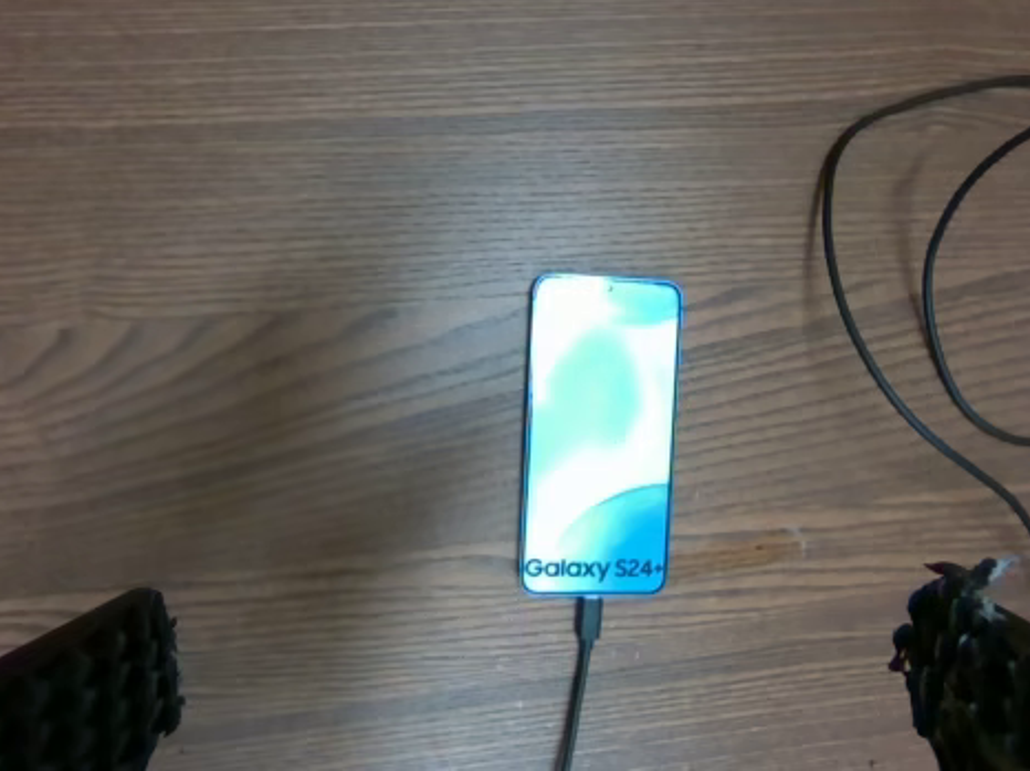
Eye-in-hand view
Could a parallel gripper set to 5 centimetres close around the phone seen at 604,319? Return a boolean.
False
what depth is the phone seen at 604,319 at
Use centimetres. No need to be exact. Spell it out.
Thirty-five centimetres.
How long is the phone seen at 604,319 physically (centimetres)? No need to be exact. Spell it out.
Sixteen centimetres.
